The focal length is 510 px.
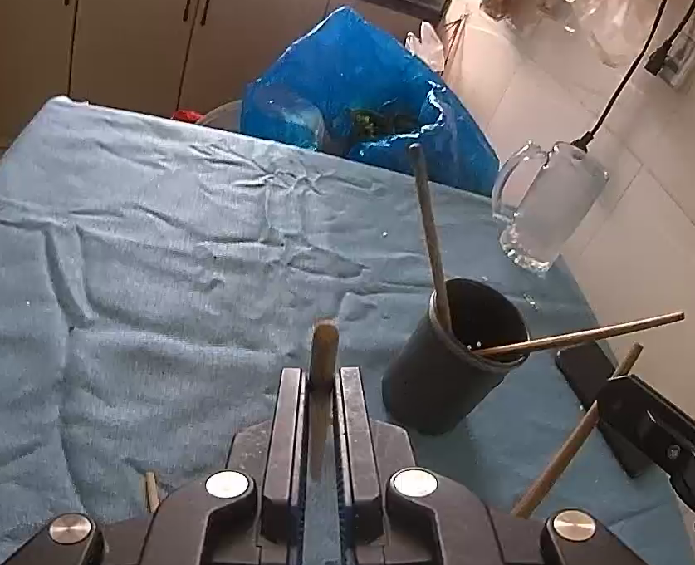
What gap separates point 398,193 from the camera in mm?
640

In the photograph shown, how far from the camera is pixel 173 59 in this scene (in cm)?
136.2

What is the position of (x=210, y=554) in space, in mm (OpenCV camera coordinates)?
(-20, 42, 68)

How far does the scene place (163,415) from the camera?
12.71 inches

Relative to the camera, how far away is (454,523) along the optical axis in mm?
72

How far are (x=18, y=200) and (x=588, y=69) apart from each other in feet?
2.934

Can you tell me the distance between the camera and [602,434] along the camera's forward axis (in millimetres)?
456

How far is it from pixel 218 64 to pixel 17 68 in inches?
26.63

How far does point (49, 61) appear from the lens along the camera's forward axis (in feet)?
4.188

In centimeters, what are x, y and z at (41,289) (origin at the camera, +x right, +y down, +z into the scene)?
(-23.8, 0.9, 34.9)

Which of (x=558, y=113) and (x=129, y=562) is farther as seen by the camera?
(x=558, y=113)

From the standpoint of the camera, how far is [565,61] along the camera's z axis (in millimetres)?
856

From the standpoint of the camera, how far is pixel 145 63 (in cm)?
135.4

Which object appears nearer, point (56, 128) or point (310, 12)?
point (56, 128)

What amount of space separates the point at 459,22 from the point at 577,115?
0.620 metres

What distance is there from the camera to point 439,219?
0.627m

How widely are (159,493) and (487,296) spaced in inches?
10.71

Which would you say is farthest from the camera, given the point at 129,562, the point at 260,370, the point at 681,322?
the point at 681,322

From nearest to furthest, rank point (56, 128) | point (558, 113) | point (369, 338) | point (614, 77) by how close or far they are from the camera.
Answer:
point (369, 338) → point (56, 128) → point (614, 77) → point (558, 113)

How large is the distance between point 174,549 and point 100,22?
5.172ft

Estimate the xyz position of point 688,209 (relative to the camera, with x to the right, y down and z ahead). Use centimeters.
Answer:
(47.3, -9.2, 58.6)

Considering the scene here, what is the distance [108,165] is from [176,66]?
3.536 ft

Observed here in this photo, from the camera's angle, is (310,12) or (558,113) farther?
(310,12)
